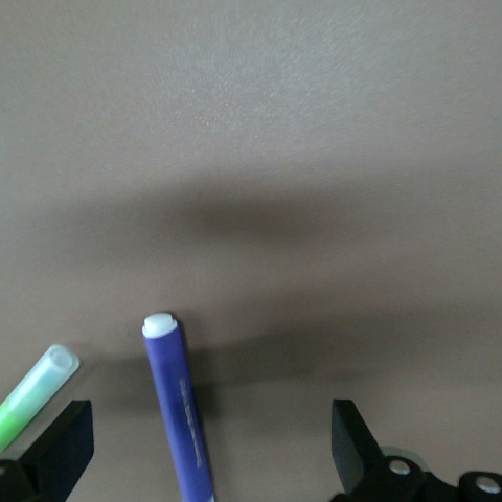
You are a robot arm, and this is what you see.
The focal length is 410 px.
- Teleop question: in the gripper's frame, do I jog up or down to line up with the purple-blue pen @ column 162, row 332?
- up
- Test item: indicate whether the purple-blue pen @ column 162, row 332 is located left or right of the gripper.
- left
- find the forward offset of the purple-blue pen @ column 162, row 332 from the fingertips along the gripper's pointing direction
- 0.011 m
